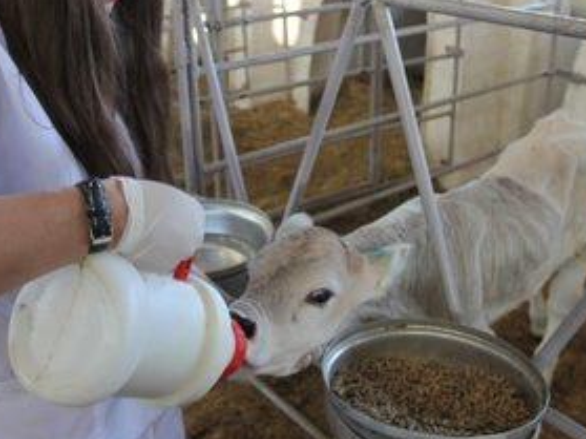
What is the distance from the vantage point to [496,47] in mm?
5081

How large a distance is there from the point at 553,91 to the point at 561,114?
2.28 metres

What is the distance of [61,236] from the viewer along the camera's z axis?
2.46ft

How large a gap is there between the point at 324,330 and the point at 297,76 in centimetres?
529

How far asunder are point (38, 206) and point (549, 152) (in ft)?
8.89

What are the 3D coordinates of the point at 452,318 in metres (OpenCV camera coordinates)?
(0.47, 0.28, 1.96)

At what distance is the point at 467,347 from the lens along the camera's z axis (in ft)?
5.57

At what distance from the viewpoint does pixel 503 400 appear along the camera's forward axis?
158 centimetres

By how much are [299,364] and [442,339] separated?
1.45ft

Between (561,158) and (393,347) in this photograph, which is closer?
(393,347)

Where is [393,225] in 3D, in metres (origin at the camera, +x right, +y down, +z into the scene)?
(0.38, 0.02, 2.50)

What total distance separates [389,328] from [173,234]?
963 millimetres

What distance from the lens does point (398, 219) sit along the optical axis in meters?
2.55

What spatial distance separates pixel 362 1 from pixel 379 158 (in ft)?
9.79

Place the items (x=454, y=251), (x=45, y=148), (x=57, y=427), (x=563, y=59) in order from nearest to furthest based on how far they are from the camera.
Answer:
(x=45, y=148) → (x=57, y=427) → (x=454, y=251) → (x=563, y=59)

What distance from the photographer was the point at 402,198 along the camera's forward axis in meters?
5.03

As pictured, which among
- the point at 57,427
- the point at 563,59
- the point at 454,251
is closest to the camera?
the point at 57,427

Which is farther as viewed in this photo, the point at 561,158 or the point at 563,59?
the point at 563,59

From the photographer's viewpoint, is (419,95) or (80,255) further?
(419,95)

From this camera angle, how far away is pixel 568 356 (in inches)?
133

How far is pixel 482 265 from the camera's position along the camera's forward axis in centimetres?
260

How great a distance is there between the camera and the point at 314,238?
77.8 inches

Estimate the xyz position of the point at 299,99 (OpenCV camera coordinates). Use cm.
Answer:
(6, -128, 683)
